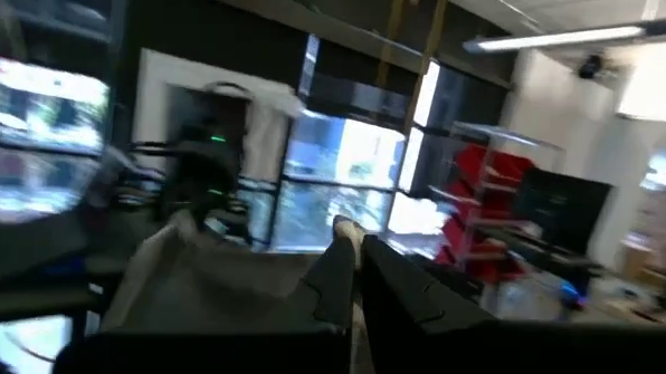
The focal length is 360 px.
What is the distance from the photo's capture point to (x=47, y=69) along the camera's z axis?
2577 mm

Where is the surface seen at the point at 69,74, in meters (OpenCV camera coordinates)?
(-1.970, -0.844, 2.634)

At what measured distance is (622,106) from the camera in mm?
4086

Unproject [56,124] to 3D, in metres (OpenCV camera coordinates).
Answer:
(-2.085, -0.471, 2.648)

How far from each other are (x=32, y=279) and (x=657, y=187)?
519.7 centimetres

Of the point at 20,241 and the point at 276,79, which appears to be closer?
the point at 20,241

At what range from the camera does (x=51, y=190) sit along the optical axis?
269.1cm

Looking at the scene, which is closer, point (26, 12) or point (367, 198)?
point (26, 12)

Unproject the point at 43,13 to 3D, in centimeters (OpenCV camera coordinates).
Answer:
(-207.8, -124.1, 252.1)

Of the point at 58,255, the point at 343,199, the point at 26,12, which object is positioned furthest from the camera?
the point at 343,199

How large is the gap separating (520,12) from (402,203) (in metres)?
2.312

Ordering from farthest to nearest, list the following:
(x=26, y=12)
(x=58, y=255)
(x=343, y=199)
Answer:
(x=343, y=199), (x=26, y=12), (x=58, y=255)

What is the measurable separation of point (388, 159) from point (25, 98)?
10.394 feet

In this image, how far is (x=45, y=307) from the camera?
875mm

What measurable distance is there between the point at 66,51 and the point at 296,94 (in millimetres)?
1817

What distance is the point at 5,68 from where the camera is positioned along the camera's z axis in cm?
247.6

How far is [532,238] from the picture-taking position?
2.491 m

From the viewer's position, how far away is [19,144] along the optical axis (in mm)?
2577

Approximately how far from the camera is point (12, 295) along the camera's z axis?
86.3cm

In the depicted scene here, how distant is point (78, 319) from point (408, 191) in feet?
11.509

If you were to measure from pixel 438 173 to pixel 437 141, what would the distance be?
37.6 centimetres

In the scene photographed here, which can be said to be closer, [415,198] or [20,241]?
[20,241]

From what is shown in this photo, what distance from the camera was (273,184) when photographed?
132.91 inches
